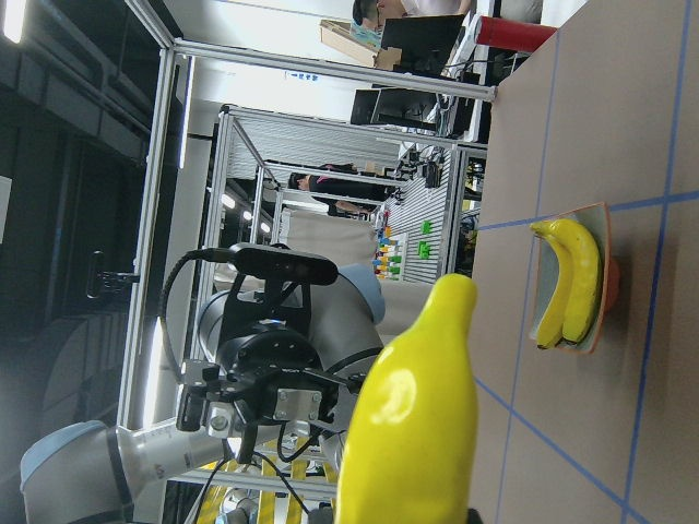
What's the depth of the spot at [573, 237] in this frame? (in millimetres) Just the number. 709
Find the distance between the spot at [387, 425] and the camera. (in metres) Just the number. 0.116
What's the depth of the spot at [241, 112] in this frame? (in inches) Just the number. 81.4
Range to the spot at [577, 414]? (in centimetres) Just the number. 79.4
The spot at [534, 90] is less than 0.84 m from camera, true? no
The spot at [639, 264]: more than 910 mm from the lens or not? no
